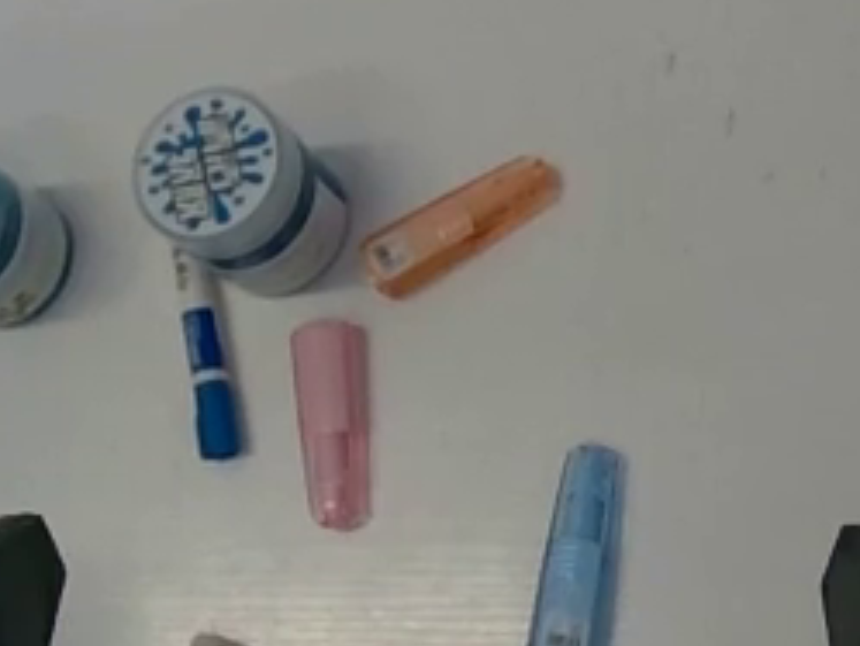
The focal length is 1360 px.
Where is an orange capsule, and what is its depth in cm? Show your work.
Position in the image: (461, 229)
Edge pixels: (368, 276), (559, 172)
Span in the image = √((559 − 368)² + (276 − 172)²) = 217 px
Physical span ≈ 8.7 cm
Distance from the camera = focal length × physical span ÷ span in the image = 1360 × 8.7 ÷ 217 = 54.5 cm
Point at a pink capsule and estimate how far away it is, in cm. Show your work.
Position in the image: (333, 419)
Edge pixels: (329, 319), (334, 530)
Span in the image = √((334 − 329)² + (530 − 319)²) = 211 px
Physical span ≈ 8.5 cm
Distance from the camera = focal length × physical span ÷ span in the image = 1360 × 8.5 ÷ 211 = 54.8 cm
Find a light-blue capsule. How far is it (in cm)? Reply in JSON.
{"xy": [575, 557], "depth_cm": 50.1}
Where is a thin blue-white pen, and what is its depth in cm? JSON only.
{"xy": [202, 354], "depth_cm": 56.2}
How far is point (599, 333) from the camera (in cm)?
53.2
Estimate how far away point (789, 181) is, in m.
0.526
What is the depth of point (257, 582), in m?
0.545
